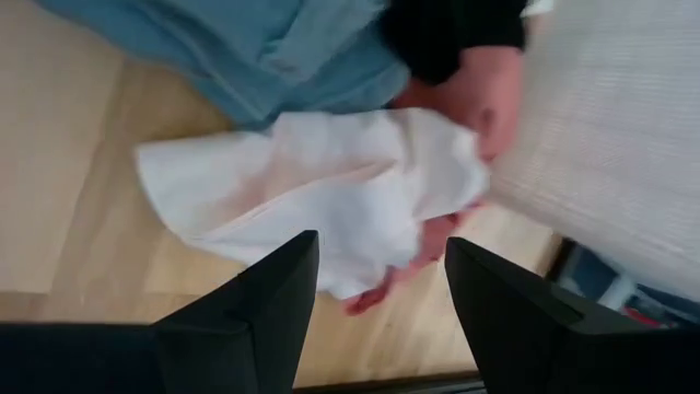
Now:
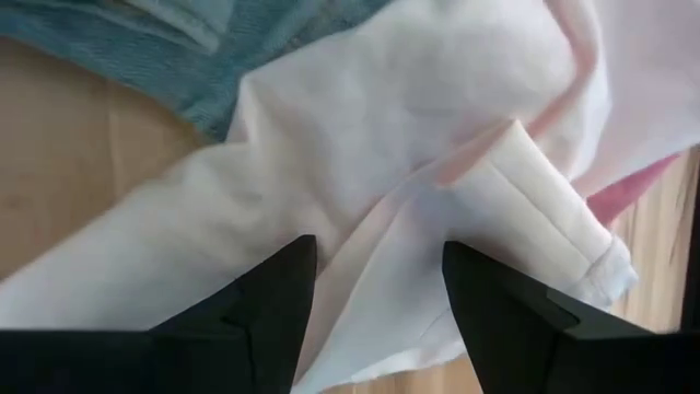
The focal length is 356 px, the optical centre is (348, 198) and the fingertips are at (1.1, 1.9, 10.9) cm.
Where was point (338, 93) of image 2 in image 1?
[317, 136]
